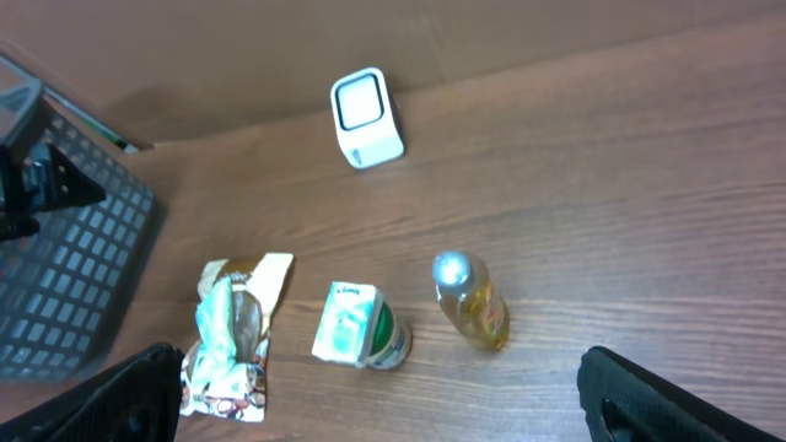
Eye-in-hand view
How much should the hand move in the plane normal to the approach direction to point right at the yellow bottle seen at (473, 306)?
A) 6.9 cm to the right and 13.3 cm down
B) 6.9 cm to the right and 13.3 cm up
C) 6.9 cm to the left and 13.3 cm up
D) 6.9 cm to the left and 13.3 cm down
A) 6.9 cm to the right and 13.3 cm down

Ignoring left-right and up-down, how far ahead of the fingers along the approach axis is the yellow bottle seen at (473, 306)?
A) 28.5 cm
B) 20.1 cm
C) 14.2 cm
B) 20.1 cm

